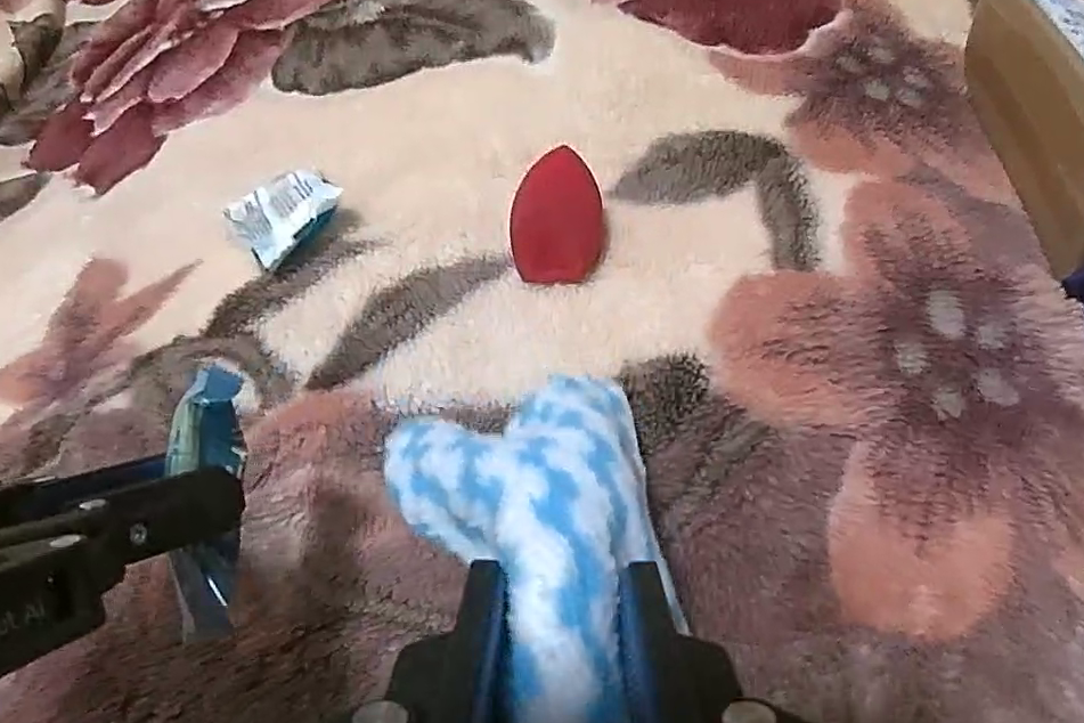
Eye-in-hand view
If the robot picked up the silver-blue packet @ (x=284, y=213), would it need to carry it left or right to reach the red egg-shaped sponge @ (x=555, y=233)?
right
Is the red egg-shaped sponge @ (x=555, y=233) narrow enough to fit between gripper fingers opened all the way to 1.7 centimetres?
No.
